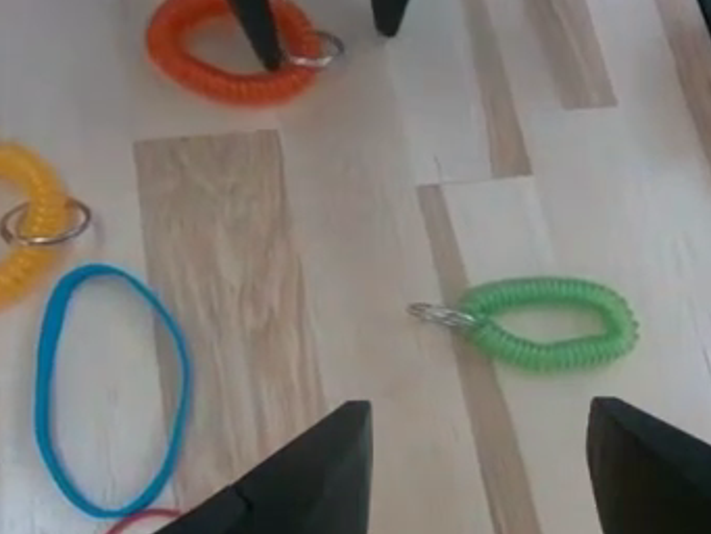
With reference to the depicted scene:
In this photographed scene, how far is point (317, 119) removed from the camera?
239 millimetres

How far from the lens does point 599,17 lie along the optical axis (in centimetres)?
27.1

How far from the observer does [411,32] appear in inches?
10.12

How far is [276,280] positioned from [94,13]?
11.2cm

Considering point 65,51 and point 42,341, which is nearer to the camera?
point 42,341

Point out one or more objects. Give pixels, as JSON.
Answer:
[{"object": "green coil band", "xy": [549, 322]}]

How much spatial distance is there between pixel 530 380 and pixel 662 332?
0.054 metres

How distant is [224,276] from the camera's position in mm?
216

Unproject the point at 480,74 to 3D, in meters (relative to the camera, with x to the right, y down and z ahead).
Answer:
(0.047, -0.072, 0.254)

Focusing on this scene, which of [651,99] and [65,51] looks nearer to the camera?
[65,51]

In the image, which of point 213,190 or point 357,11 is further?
point 357,11

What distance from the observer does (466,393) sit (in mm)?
211

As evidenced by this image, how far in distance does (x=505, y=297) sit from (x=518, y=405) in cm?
3.6

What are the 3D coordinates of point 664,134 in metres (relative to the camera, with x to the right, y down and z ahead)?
(0.121, -0.052, 0.256)

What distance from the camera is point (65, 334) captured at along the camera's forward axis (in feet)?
0.671

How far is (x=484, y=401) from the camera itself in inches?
8.31

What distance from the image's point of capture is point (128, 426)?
0.647 feet

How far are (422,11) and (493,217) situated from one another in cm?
8.7
